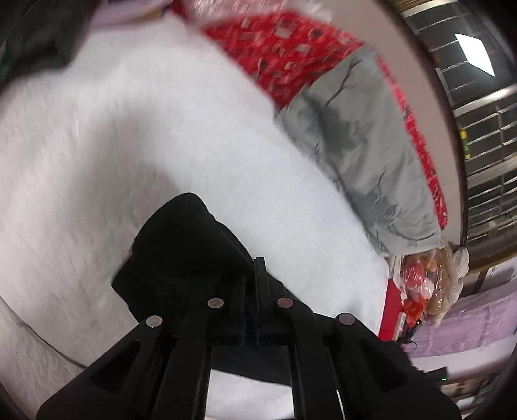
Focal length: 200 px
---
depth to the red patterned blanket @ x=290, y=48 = 34.3 centimetres
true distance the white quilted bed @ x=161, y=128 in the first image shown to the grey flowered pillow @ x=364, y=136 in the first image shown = 37.4 centimetres
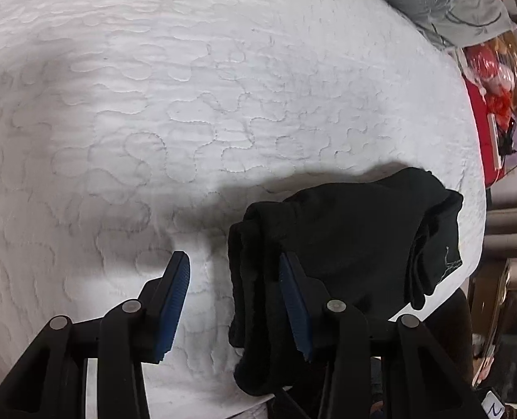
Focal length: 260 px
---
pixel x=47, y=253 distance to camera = 9.9 centimetres
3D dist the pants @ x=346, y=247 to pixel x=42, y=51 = 24.3 centimetres
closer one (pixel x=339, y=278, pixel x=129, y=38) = pixel x=129, y=38
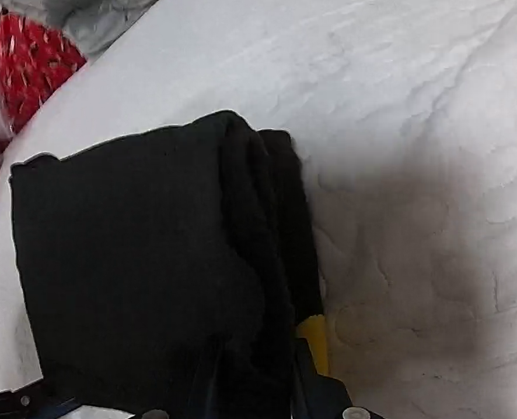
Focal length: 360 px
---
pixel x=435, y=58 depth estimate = 14.4 centimetres
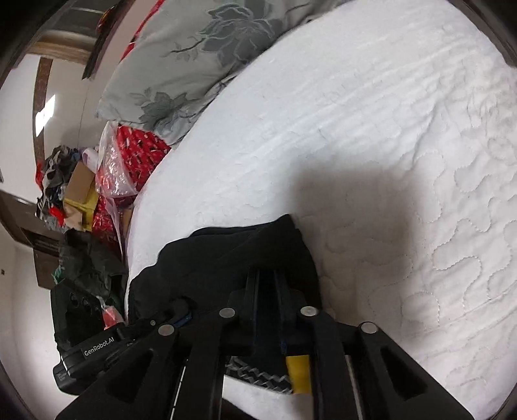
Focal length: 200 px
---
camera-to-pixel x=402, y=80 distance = 9.8 centimetres
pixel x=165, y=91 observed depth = 31.9 centimetres
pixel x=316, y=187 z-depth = 14.0 centimetres
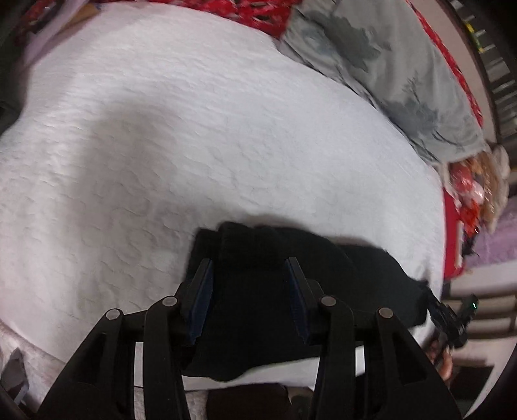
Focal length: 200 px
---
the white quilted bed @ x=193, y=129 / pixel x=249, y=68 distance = 13.8 centimetres
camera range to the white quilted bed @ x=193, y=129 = 17.5 centimetres
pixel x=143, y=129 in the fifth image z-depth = 15.6 centimetres
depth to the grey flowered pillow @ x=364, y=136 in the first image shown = 34.0 centimetres
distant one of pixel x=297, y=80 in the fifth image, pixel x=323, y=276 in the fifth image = pixel x=297, y=80 in the fifth image
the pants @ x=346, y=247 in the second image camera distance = 16.5 centimetres
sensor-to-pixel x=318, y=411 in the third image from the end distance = 8.0 centimetres
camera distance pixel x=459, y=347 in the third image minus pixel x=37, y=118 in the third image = -50.2 centimetres
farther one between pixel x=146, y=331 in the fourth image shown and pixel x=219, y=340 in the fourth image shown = pixel x=146, y=331 in the fourth image shown
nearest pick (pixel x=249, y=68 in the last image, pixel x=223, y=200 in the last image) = pixel x=223, y=200 in the last image
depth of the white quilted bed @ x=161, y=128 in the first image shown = 22.7 centimetres
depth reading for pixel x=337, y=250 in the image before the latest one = 11.9 centimetres
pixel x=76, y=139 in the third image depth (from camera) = 35.5 centimetres
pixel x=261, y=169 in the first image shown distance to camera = 32.3 centimetres
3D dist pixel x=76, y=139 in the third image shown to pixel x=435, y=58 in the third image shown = 35.1 centimetres
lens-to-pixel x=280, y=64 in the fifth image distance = 25.0 centimetres
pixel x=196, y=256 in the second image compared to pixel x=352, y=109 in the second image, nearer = pixel x=196, y=256 in the second image
